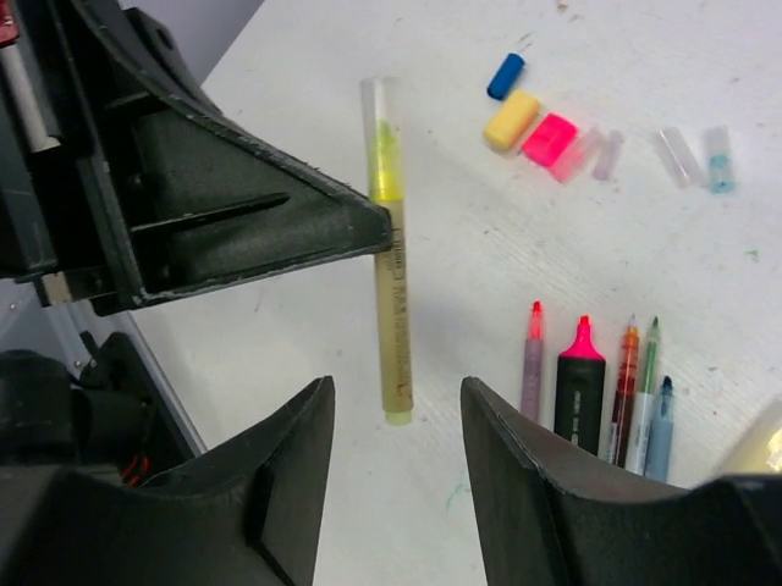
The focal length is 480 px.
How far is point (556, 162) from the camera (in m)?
0.33
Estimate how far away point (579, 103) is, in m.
0.33
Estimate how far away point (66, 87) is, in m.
0.14
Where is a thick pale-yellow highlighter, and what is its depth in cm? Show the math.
Position in the image: (519, 109)
Edges: (491, 147), (530, 95)
Apparent size = sqrt((530 - 491)^2 + (147 - 95)^2) = 65 px
Actual size: about 4.3 cm
Depth = focal length * actual size / apparent size = 480 * 4.3 / 65 = 31.8 cm
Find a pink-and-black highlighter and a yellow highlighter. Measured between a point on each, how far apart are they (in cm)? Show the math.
Pink-and-black highlighter: pixel (579, 365), depth: about 28.2 cm
Yellow highlighter: pixel (379, 90), depth: about 14.8 cm
Offset in the image plane: about 15.2 cm
Depth offset = 28.2 - 14.8 = 13.4 cm
Straight-line distance = sqrt(offset in the image plane^2 + depth offset^2) = sqrt(15.2^2 + 13.4^2) = 20.3 cm
